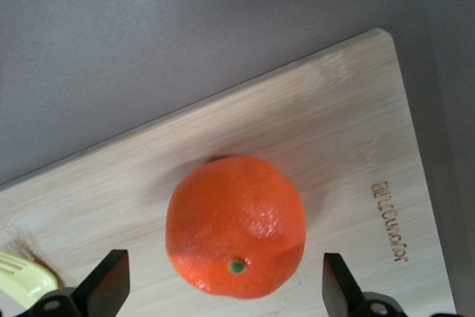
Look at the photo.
- the orange aperture needed: 7 cm.
- front-most of the yellow fork, the orange: The orange.
